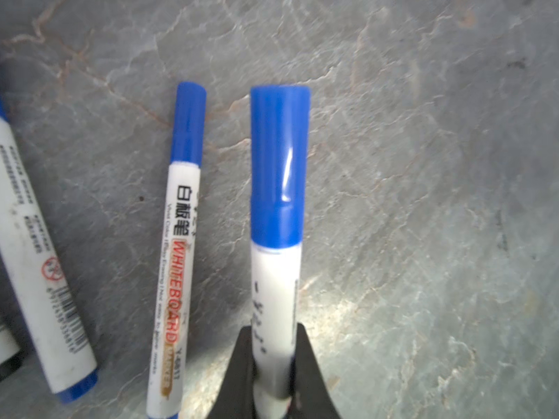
> Which object lies further away from the lens, point 136,77 or point 484,68?
Point 484,68.
> Which is nearer in depth, point 202,309 or point 432,163?
Point 202,309.
> How far do you reckon point 432,163 is from point 35,186?
220 millimetres.
> Point 35,186 — depth?
92 millimetres.
> How far from the camera would you say point 46,39 is?
95 millimetres.
> What's the camera's distance to point 14,361?
83 millimetres.
